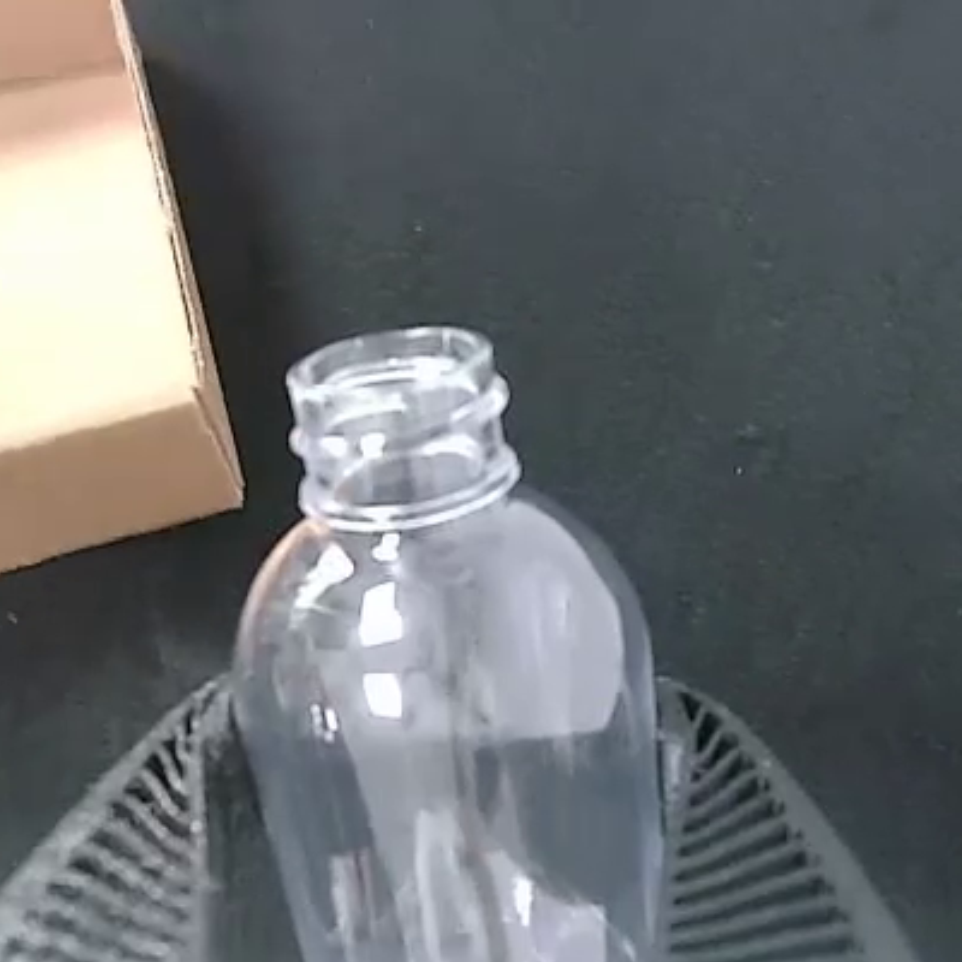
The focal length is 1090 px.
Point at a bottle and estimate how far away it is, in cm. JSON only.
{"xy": [443, 674], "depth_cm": 10.6}
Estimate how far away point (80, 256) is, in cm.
30.0
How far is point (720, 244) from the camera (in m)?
0.29
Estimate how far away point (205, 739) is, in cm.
12.0
